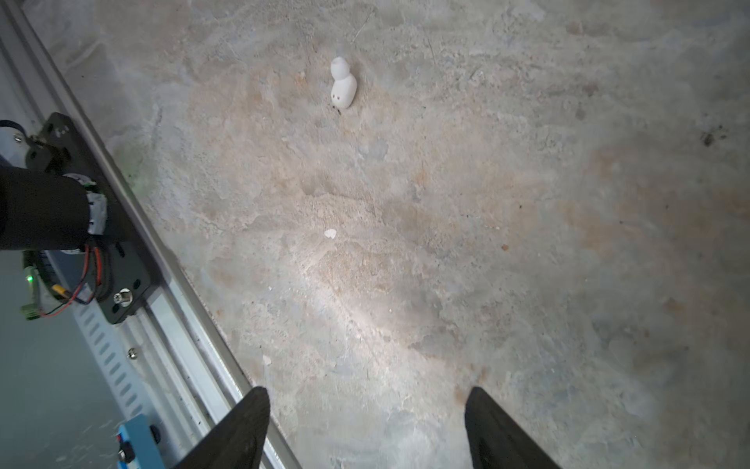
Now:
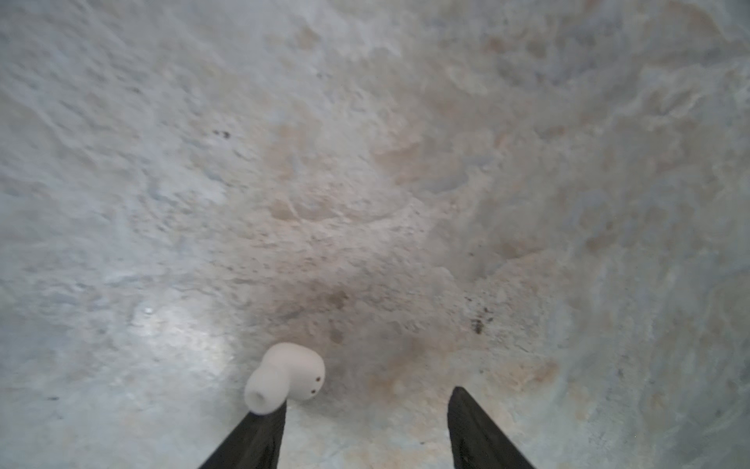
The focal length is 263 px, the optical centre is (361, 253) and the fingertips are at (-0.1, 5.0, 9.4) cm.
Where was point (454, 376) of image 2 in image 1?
[669, 175]
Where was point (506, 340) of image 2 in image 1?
[737, 160]
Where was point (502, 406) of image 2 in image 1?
[716, 224]
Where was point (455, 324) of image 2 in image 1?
[684, 131]
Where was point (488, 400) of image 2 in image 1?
[699, 212]
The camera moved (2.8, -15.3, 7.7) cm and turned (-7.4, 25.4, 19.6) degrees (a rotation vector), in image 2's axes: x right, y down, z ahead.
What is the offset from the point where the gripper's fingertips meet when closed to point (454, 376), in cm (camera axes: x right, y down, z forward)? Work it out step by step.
Same point in image 1: (669, 175)
Lens distortion: small
Corrected for the turn = (669, 175) rotated by (7.4, -25.4, -19.6) degrees = (455, 104)
Parallax in y = 104 - 376 = -272 px
Pixels from centre = 104 - 253 = -149 px
Depth = (focal length * move down - pixels from centre * move ahead) / parallax = (263 * (-15.3) - (-149) * 7.7) / (-272) = (-4023.9 - (-1147.3)) / (-272) = -2876.6 / (-272) = 10.6 cm
Right of the camera ~ 3.8 cm
Down from the camera ~ 4.6 cm
From the fingertips = (right, down, depth) - fingertips = (3.8, 4.6, 10.6) - (-0.1, 5.0, 9.4) = (3.9, -0.4, 1.2) cm
Between the fingers? maybe
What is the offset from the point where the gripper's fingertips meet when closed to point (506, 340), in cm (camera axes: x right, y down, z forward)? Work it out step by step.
Same point in image 1: (737, 160)
Lens distortion: small
Corrected for the turn = (737, 160) rotated by (7.4, -25.4, -19.6) degrees = (487, 87)
Parallax in y = 87 - 340 = -253 px
Pixels from centre = 87 - 253 = -166 px
Depth = (focal length * move down - pixels from centre * move ahead) / parallax = (263 * (-15.3) - (-166) * 7.7) / (-253) = (-4023.9 - (-1278.2)) / (-253) = -2745.7 / (-253) = 10.9 cm
Right of the camera ~ 6.1 cm
Down from the camera ~ 3.3 cm
From the fingertips = (right, down, depth) - fingertips = (6.1, 3.3, 10.9) - (-0.1, 5.0, 9.4) = (6.2, -1.7, 1.5) cm
Between the fingers? no
